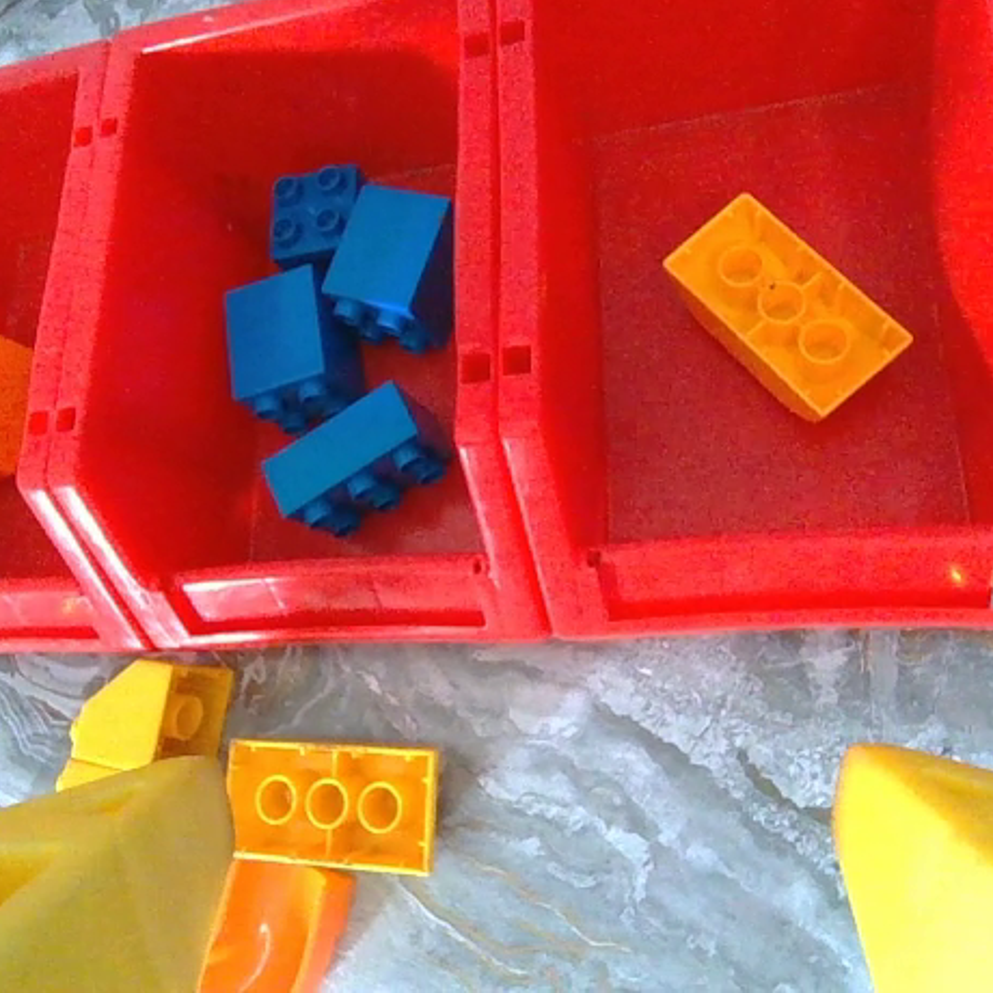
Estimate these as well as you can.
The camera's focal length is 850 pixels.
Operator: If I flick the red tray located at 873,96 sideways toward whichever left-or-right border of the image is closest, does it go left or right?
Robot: Right.
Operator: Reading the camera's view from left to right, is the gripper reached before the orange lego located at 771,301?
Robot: Yes.
